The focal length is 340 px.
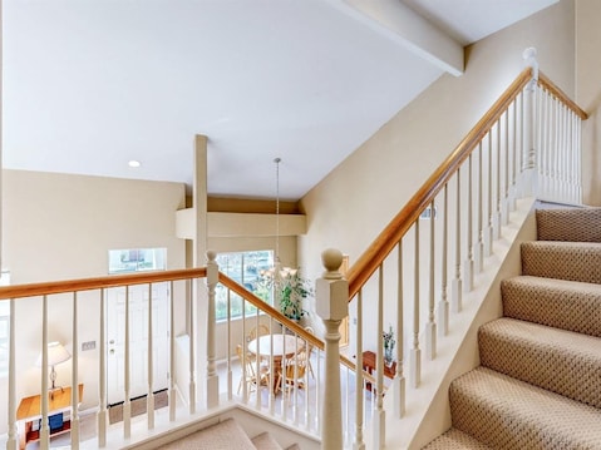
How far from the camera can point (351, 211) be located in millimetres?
5897

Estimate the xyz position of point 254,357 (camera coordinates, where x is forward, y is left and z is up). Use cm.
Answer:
(569, 77, -222)

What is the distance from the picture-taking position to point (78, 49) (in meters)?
3.04

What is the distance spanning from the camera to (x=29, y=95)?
3.48 m

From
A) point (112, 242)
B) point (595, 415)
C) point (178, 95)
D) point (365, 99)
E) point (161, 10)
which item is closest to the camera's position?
point (595, 415)

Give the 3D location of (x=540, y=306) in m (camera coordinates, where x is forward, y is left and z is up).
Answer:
(1.52, -1.09, -0.37)

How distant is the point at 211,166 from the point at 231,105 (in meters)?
1.54

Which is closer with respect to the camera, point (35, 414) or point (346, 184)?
point (35, 414)

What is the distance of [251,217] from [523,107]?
16.5 ft

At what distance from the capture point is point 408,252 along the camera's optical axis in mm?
4709

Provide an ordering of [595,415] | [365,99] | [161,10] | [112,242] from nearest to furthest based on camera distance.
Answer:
1. [595,415]
2. [161,10]
3. [365,99]
4. [112,242]

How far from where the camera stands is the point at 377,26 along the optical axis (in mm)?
3007

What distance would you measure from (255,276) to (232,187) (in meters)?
1.99

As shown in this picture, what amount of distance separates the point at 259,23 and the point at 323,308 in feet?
9.71

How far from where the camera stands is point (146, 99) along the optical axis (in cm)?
384

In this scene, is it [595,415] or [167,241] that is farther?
[167,241]

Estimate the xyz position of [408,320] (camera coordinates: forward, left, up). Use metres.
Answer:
(4.65, -1.49, -1.31)

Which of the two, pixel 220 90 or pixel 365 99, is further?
pixel 365 99

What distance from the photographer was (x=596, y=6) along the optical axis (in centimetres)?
282

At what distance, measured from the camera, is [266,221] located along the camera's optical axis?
21.9 ft

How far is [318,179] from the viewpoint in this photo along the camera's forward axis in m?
6.56

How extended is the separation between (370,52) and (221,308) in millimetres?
5088

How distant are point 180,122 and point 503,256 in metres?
3.92
